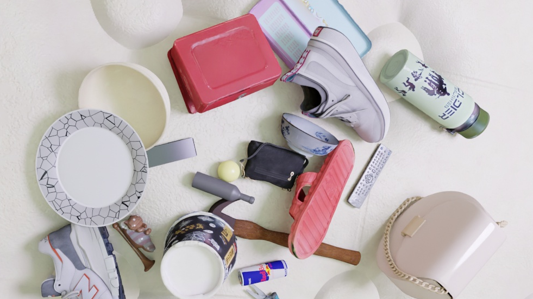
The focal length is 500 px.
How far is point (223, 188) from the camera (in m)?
0.866
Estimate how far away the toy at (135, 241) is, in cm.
86.6
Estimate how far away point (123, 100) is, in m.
0.775
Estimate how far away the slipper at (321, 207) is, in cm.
92.2
